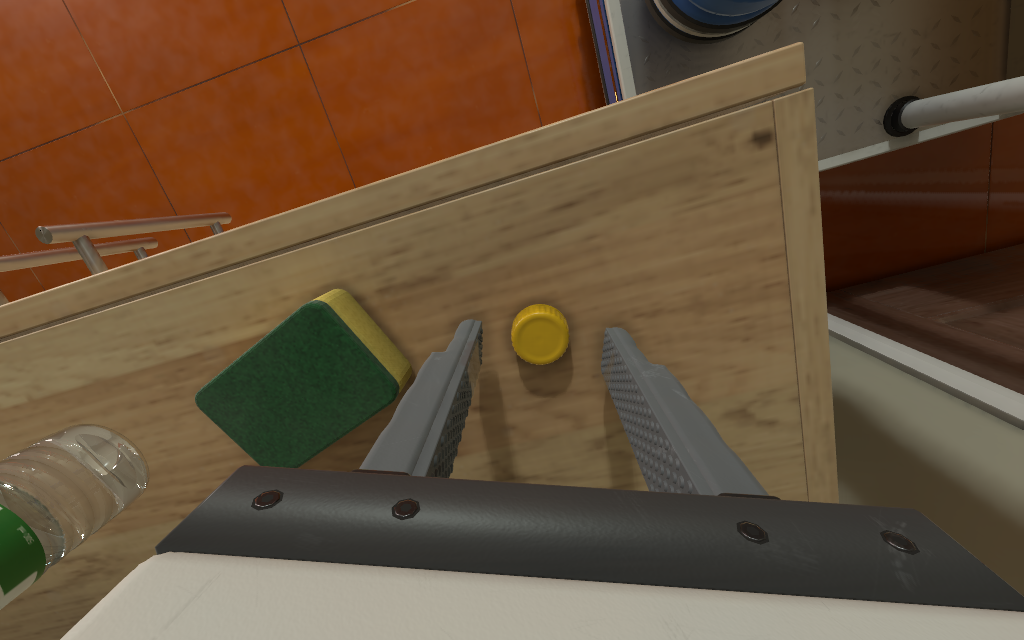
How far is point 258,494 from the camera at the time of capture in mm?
70

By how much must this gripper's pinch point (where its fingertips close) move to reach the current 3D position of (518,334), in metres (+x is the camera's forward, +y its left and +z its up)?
(0.002, 0.012, 0.006)

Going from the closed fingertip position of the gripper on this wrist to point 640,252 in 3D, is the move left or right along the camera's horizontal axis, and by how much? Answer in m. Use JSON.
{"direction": "right", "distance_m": 0.051}

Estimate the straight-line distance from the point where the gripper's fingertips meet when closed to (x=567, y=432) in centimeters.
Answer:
6.7

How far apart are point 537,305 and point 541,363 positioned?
0.103 feet

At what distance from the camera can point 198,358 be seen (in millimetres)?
237

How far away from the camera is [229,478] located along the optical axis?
0.07m

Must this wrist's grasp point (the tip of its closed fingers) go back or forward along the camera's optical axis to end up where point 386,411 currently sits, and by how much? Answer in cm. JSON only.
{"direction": "forward", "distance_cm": 3.6}

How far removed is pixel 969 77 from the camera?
0.62 metres

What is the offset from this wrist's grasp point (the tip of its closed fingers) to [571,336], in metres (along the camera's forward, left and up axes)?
(0.015, -0.018, 0.004)

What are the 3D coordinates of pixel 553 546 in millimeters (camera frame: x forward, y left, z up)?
(62, -6, -35)

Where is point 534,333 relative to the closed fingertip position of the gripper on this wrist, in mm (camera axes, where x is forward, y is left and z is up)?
(2, 4, 6)

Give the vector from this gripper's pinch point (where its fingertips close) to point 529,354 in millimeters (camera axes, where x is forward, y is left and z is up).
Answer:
(6, 6, -5)

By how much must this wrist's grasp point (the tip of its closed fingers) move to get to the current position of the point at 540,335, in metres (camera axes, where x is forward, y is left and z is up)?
(0.002, 0.001, 0.005)

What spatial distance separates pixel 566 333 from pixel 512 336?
28 millimetres

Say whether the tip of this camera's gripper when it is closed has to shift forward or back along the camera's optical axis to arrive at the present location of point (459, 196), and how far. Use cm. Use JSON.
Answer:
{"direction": "forward", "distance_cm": 3.0}

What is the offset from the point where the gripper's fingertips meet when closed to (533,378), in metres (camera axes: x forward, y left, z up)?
(0.024, 0.003, -0.021)

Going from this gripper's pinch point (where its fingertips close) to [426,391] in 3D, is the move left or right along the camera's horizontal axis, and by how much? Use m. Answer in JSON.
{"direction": "left", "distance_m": 0.043}

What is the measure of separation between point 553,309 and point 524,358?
31 mm

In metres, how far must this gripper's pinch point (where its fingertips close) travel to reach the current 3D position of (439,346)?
0.06
